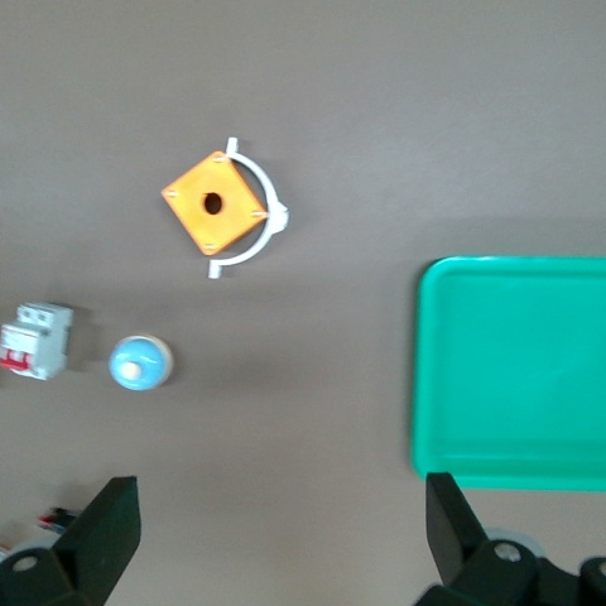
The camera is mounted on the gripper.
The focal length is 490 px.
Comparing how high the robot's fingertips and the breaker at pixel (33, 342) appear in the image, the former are lower.
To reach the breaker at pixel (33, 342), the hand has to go left.
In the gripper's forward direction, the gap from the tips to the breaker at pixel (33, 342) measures 34.3cm.
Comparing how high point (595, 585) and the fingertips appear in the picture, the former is lower.
